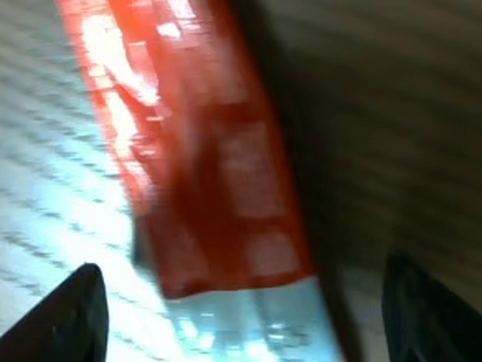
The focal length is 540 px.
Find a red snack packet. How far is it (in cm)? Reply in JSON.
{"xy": [189, 121], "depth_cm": 8.8}
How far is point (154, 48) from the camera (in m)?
0.086
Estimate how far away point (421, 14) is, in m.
0.091
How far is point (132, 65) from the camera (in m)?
0.087
